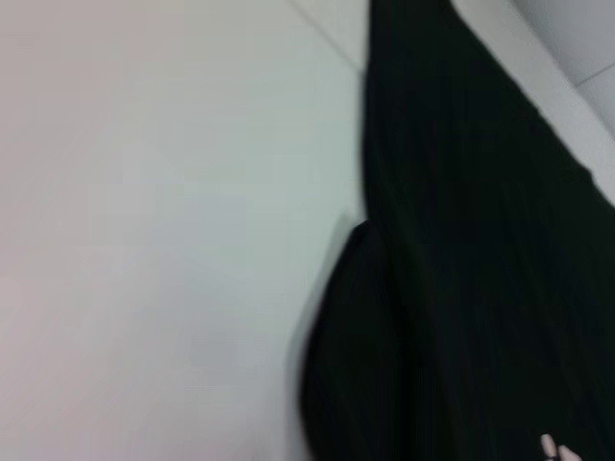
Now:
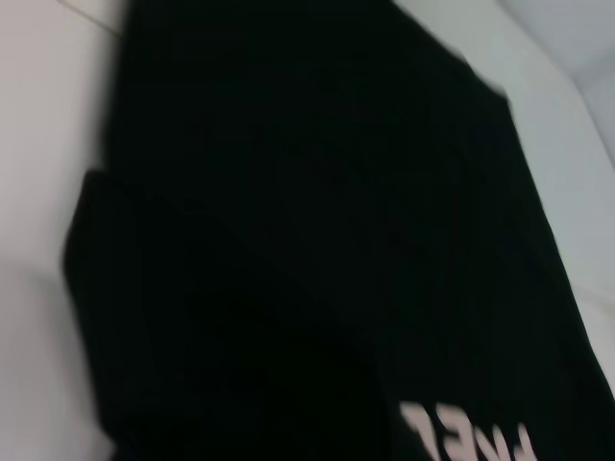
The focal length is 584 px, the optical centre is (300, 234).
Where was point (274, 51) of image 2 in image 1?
[478, 141]
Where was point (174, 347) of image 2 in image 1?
[428, 326]
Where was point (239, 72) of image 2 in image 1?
[458, 148]
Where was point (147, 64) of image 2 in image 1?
[407, 124]
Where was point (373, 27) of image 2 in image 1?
[539, 146]
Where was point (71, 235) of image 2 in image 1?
[370, 223]
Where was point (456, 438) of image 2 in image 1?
out of view
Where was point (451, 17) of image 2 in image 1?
[591, 158]
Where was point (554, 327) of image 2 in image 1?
out of view
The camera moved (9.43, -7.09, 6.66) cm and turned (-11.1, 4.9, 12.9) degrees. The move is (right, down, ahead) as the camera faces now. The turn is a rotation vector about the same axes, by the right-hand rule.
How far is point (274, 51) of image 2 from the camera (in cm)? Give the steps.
Match in image 1: (478, 141)
Lens distortion: small
With the camera's turn undone = (478, 141) rotated by (11.1, -4.9, -12.9) degrees = (395, -10)
Parallax in x = 395 − 274 = 121 px
Pixels from centre = 395 − 300 = 95 px
Depth = (focal length × move right − pixels from centre × move ahead) / parallax = (584 × 9.43 − 95 × 6.66) / 121 = (5507.12 − 632.7) / 121 = 4874.42 / 121 = 40.3 cm
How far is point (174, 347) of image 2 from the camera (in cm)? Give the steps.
Match in image 1: (428, 326)
Lens distortion: small
With the camera's turn undone = (428, 326) rotated by (11.1, -4.9, -12.9) degrees = (380, 188)
Parallax in x = 380 − 174 = 206 px
Pixels from centre = 380 − 300 = 80 px
Depth = (focal length × move right − pixels from centre × move ahead) / parallax = (584 × 9.43 − 80 × 6.66) / 206 = (5507.12 − 532.8) / 206 = 4974.32 / 206 = 24.1 cm
